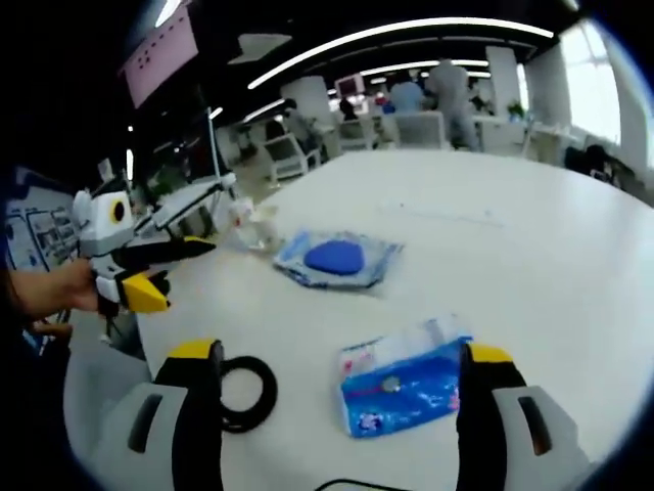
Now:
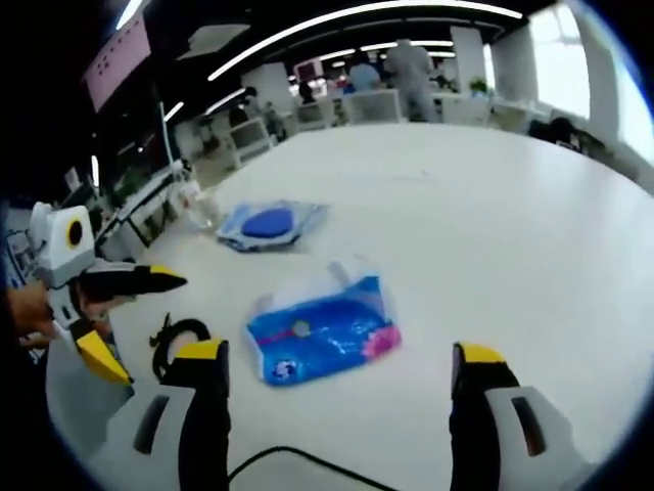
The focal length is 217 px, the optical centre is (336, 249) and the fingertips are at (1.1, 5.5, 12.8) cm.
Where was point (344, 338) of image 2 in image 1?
[433, 392]
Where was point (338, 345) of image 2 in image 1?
[429, 400]
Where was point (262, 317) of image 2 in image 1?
[358, 377]
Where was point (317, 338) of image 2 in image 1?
[406, 393]
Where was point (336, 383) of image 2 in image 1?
[420, 433]
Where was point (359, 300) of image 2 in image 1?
[452, 358]
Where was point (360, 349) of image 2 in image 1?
[447, 402]
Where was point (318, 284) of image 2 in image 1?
[410, 341]
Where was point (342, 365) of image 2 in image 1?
[428, 417]
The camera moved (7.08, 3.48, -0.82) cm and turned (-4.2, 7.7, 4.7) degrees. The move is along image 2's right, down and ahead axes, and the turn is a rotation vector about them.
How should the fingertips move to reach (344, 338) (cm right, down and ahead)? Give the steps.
Same point in image 1: (433, 392)
Lens distortion: too large to triangulate
Depth ≈ 18.4 cm
Right of the camera ≈ 0.7 cm
Down from the camera ≈ 8.0 cm
Offset = (right, down, depth) - fingertips = (0.7, 8.0, 18.4) - (1.1, 5.5, 12.8) = (-0.4, 2.5, 5.6) cm
Between the fingers? no
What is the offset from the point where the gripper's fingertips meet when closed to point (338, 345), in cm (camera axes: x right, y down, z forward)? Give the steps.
Same point in image 1: (429, 400)
Lens distortion: too large to triangulate
Depth ≈ 18.0 cm
Right of the camera ≈ 0.2 cm
Down from the camera ≈ 8.5 cm
Offset = (right, down, depth) - fingertips = (0.2, 8.5, 18.0) - (1.1, 5.5, 12.8) = (-0.9, 3.0, 5.2) cm
Between the fingers? no
